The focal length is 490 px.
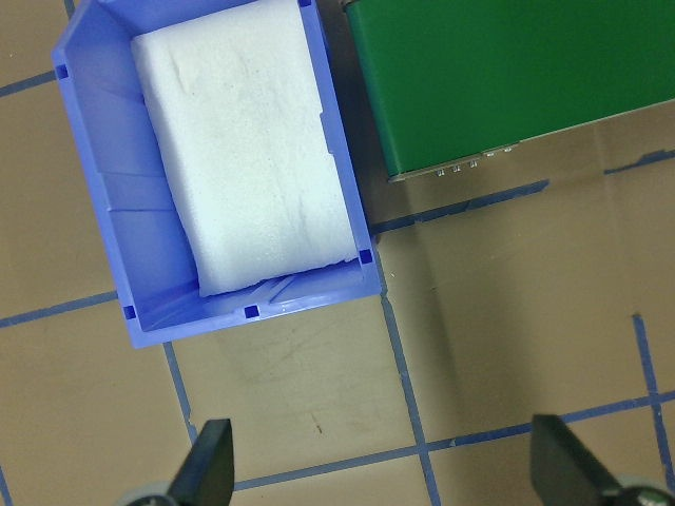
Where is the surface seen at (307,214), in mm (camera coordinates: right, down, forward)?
(-31, -38, 463)

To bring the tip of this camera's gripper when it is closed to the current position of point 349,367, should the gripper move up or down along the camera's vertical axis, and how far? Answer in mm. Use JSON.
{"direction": "down", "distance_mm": 60}

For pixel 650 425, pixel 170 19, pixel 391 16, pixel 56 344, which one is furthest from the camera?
pixel 56 344

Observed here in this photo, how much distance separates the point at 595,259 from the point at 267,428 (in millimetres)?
377

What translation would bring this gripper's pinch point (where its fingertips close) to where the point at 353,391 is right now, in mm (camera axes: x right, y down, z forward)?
(2, 86, 351)

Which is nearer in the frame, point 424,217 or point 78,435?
point 424,217

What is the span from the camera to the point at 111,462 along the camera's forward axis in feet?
1.780

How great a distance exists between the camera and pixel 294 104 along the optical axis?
0.454 m

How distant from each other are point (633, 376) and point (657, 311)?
7.0cm

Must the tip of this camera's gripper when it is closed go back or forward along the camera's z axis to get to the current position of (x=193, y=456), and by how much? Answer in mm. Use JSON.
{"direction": "back", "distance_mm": 37}

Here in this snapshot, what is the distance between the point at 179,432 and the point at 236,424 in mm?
65

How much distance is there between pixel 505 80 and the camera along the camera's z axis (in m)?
0.400

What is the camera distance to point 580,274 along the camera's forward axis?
48.2 cm

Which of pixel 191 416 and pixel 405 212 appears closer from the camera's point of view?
pixel 405 212

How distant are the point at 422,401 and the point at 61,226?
0.423 metres

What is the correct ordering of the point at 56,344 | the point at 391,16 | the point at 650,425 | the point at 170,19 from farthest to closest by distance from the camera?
the point at 56,344 → the point at 650,425 → the point at 170,19 → the point at 391,16

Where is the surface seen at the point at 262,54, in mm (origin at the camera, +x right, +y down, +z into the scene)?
(-73, -186, 453)

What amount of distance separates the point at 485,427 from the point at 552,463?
40.4 centimetres

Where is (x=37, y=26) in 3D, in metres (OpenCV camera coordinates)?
(-0.312, -0.235, 0.501)

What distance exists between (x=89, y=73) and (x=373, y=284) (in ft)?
0.926

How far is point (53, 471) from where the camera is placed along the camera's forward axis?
55.0cm

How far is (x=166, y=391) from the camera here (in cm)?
52.9

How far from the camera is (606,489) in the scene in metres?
0.109

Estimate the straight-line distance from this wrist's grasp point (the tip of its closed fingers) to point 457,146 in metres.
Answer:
0.301

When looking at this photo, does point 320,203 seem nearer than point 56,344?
Yes

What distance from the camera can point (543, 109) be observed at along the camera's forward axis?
0.399 m

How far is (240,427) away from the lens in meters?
0.526
